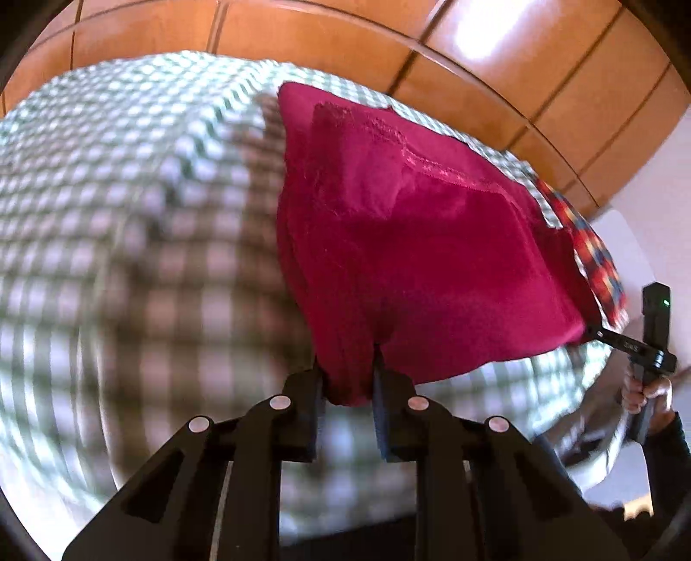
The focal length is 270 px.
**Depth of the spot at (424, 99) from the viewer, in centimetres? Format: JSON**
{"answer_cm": 45.9}

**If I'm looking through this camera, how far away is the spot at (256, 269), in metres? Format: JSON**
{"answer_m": 0.139}

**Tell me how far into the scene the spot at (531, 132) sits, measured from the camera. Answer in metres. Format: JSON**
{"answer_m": 0.514}

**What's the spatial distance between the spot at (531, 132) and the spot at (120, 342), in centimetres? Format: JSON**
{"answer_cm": 89.9}

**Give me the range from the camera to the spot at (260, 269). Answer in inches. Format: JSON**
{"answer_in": 5.5}

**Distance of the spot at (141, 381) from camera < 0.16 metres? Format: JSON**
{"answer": true}

